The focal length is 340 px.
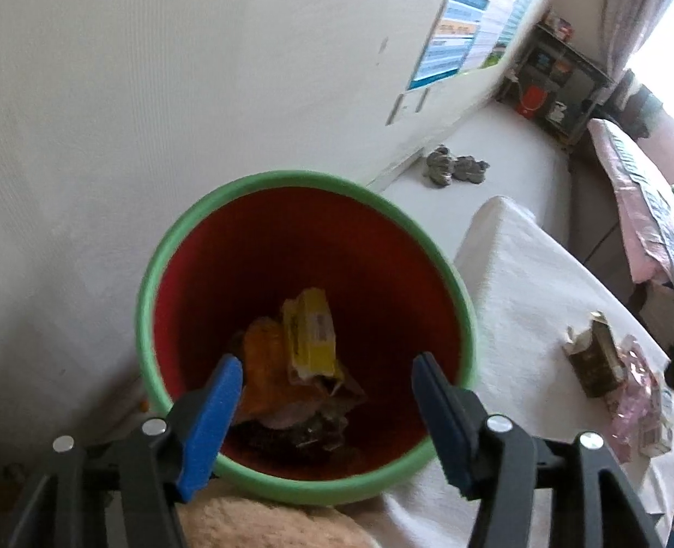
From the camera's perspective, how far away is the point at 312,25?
11.69 inches

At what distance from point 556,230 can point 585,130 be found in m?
1.354

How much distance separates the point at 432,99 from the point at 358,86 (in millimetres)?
485

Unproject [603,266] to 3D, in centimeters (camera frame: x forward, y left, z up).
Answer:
(78.9, -81.7, 2.3)

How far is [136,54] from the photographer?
0.565 feet

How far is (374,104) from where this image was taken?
0.579 meters

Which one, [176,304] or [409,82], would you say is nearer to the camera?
[176,304]

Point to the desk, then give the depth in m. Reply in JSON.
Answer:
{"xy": [539, 281], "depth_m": 0.339}

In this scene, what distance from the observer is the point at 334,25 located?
323mm

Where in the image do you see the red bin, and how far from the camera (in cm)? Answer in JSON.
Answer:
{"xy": [157, 281], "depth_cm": 20.4}

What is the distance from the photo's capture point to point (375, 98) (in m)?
0.566

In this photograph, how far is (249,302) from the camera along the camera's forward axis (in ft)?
1.171

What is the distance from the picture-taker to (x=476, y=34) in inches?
30.01

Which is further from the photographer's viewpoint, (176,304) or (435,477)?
(176,304)

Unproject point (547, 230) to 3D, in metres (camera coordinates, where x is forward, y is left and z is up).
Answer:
(1.225, -0.899, 0.183)

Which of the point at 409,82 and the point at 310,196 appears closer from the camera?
the point at 310,196

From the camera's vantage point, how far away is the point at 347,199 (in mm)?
282

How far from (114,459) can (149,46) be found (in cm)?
25.8

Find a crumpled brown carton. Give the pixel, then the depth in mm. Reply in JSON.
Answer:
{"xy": [596, 363], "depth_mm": 262}

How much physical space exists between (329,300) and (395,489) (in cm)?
23.2
